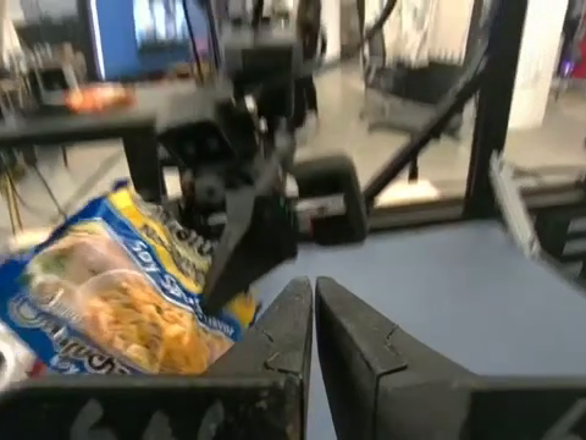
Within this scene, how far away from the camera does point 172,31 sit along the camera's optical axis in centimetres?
101.1

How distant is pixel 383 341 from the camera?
68mm

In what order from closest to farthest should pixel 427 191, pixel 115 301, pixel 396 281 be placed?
pixel 115 301 < pixel 396 281 < pixel 427 191

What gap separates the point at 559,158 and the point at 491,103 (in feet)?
10.29

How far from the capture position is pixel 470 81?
541 millimetres

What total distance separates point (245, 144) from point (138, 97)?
3.067ft

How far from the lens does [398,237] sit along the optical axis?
59.4 centimetres

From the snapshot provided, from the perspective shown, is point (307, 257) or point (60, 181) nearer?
point (307, 257)

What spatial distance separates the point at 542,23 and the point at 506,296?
13.327ft

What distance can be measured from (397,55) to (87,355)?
5300 millimetres

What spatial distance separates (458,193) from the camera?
0.68 metres

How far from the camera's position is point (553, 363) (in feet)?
1.20

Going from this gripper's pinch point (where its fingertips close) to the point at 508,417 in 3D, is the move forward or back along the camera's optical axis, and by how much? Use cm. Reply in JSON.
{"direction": "back", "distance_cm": 7.3}

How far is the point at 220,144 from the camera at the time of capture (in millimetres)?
260

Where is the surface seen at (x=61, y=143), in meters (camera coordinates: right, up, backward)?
(-0.530, 0.175, -0.880)

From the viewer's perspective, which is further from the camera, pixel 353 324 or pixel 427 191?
pixel 427 191

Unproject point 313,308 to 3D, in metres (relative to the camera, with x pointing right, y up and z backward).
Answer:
(0.004, -0.019, -0.087)

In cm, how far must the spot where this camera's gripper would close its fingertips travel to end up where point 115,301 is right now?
11.5

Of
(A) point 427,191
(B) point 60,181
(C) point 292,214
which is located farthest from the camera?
(B) point 60,181

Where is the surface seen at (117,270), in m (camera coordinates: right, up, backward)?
(-0.084, -0.024, -0.186)

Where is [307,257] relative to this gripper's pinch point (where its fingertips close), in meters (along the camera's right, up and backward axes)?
(0.014, -0.032, -0.448)

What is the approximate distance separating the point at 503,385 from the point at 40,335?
0.617 ft

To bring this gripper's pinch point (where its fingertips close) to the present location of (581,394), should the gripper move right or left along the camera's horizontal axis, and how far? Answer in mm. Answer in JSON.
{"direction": "right", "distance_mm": 20}

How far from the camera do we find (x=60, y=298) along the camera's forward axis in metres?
0.17

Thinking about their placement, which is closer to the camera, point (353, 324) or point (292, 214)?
point (353, 324)

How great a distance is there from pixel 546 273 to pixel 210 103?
457 mm

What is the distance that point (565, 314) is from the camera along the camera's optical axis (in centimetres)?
42.4
